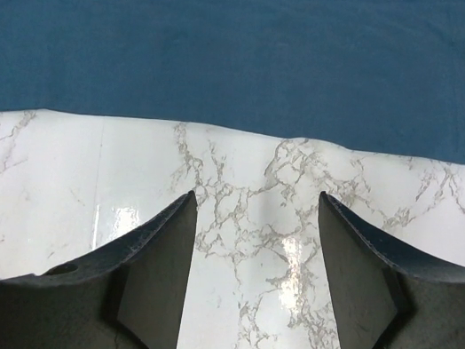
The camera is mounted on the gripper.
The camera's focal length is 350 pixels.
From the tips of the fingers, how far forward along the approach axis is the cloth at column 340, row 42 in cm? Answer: 17.5 centimeters
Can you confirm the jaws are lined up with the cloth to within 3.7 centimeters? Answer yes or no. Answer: No
